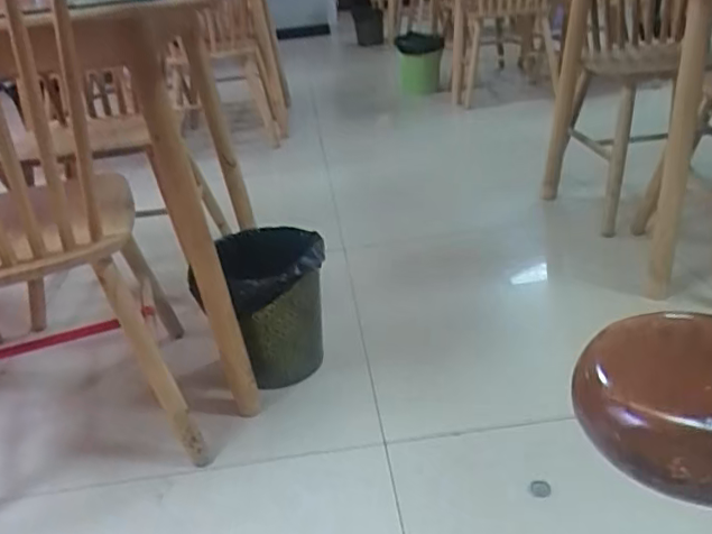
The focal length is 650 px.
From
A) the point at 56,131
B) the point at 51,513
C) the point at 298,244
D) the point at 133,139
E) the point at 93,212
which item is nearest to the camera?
the point at 56,131

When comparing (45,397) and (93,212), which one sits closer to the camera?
(93,212)

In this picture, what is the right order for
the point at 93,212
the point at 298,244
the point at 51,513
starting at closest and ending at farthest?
1. the point at 93,212
2. the point at 51,513
3. the point at 298,244

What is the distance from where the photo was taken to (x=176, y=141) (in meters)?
1.010

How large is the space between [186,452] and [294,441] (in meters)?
0.181

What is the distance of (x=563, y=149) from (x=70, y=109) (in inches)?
68.08

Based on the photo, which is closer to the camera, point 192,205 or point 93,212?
point 93,212

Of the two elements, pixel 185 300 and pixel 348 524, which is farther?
pixel 185 300

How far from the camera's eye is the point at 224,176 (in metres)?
1.593

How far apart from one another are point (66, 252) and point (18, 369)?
57.8 centimetres

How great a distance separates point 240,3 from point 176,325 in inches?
57.05

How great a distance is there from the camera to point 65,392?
52.42 inches

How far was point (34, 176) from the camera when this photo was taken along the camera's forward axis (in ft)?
2.882

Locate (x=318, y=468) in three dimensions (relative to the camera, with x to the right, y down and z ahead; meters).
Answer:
(-0.060, 0.325, 1.048)

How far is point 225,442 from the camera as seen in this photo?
3.734 ft

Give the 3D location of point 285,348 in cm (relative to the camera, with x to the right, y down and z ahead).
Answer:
(-13.3, 15.3, 122.3)

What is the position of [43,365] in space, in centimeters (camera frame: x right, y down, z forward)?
(-67.7, 21.2, 140.3)

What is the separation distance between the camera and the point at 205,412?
48.89 inches

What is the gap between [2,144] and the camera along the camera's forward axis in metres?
0.832

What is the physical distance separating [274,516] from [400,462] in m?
0.214

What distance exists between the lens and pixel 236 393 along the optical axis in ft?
3.908

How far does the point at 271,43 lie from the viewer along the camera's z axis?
8.782 feet

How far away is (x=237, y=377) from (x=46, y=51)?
2.047 feet
